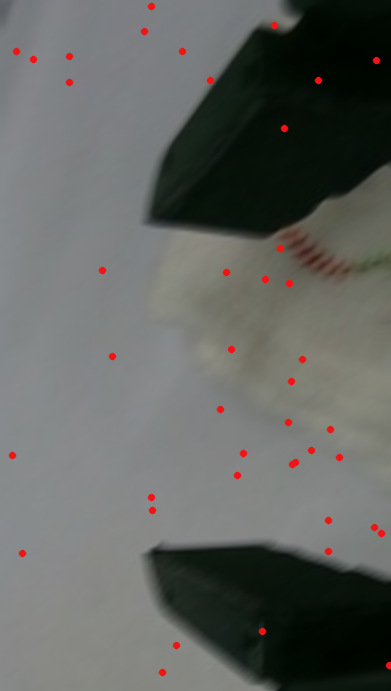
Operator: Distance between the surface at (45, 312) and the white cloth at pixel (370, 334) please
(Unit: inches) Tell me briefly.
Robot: Best guess: 3.7 inches.
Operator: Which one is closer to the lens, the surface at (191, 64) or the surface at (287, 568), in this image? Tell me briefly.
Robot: The surface at (287, 568), it seems.
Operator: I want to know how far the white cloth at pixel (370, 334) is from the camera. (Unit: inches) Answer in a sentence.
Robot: The white cloth at pixel (370, 334) sits about 5.2 inches away.
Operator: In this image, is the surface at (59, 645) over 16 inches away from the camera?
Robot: no
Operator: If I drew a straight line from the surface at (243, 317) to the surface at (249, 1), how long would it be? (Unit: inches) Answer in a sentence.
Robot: That's roughly 2.7 inches.
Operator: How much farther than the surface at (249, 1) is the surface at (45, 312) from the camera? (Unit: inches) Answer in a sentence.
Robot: It's 1.2 inches deeper.
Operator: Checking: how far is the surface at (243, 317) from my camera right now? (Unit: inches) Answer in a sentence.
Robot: That's 5.8 inches.
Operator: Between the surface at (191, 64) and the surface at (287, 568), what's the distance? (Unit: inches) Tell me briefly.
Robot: Roughly 4.8 inches in a straight line.
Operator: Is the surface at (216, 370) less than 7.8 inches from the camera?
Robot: yes
